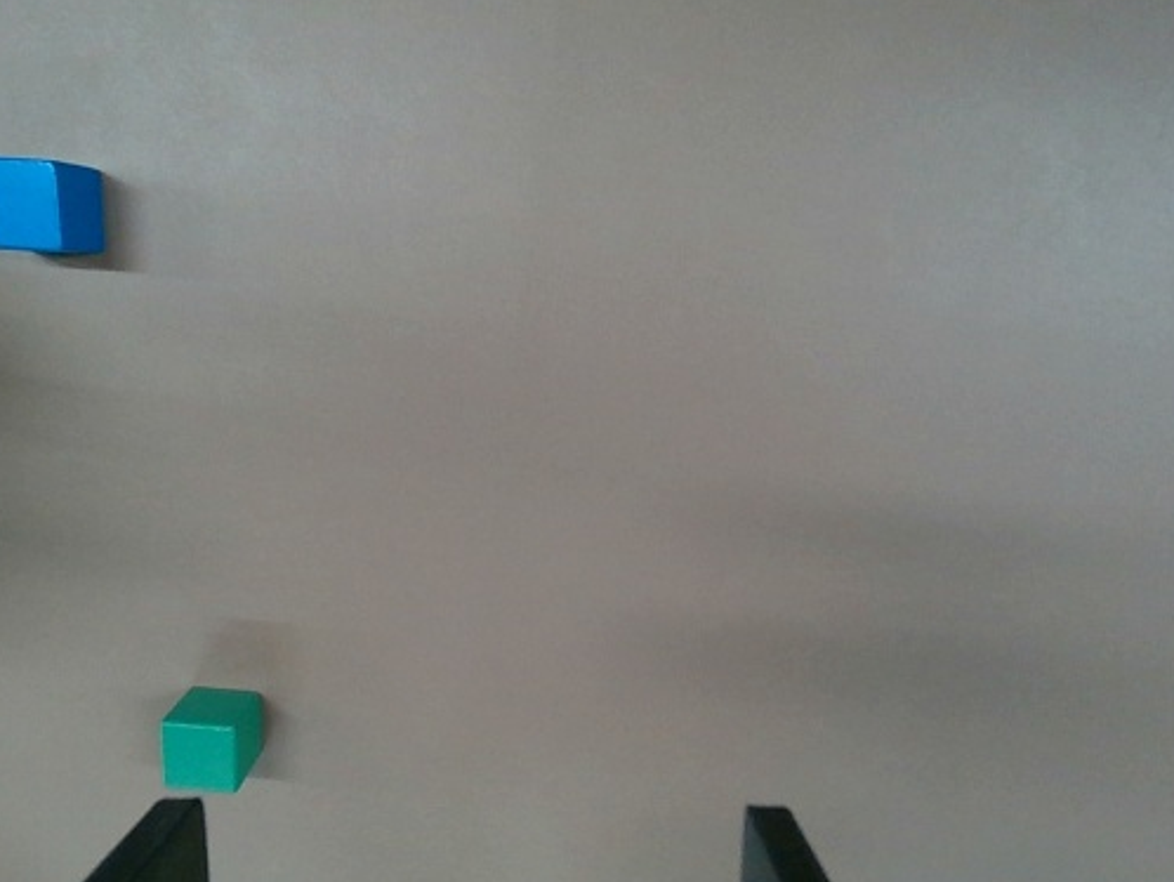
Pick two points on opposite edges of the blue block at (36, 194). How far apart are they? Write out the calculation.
Actual size ~ 4.9 cm
Edges: (36, 159), (36, 251)
Apparent size = 251 - 159 = 92 px
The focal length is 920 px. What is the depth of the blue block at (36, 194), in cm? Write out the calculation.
Distance = focal length * actual size / apparent size = 920 * 4.9 / 92 = 49.0 cm
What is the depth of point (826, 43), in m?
0.518
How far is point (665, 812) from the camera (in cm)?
64.8
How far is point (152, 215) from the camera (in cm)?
55.1
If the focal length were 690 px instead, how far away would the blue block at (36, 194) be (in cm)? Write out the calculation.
Distance = focal length * actual size / apparent size = 690 * 4.9 / 92 = 36.8 cm
